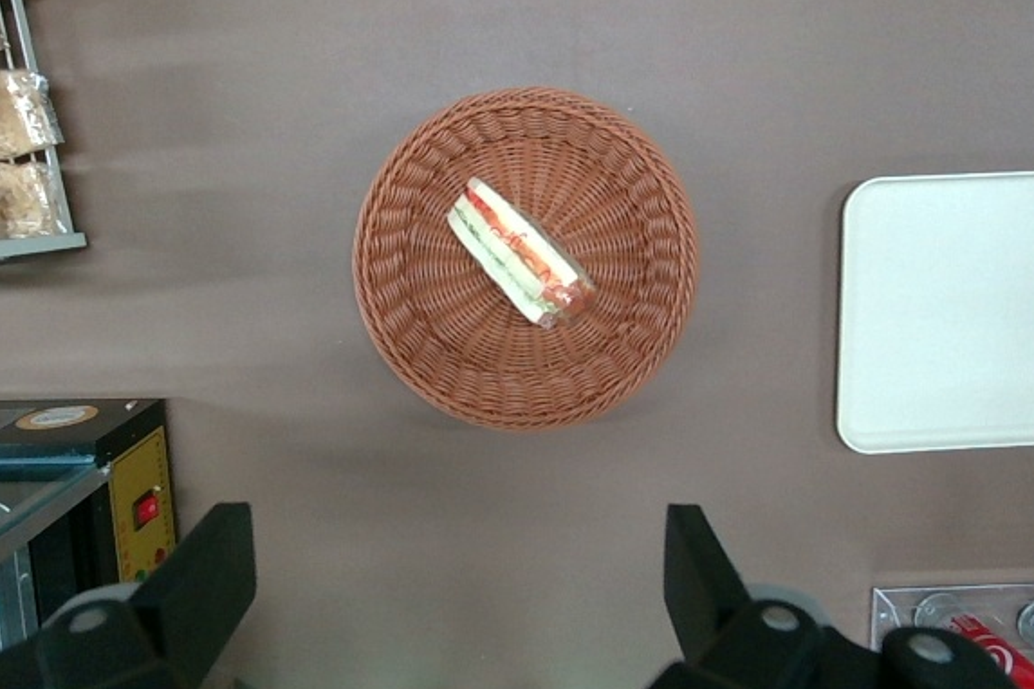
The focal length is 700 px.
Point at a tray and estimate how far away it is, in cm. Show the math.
Position in the image: (964, 352)
Edge pixels: (963, 175), (963, 446)
Span in the image = 446 - 175 = 271 px
Actual span: about 25.3 cm
Depth = focal length * actual span / span in the image = 700 * 25.3 / 271 = 65.4 cm
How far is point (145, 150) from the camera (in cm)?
60.4
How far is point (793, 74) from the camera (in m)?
0.606
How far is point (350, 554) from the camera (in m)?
0.663
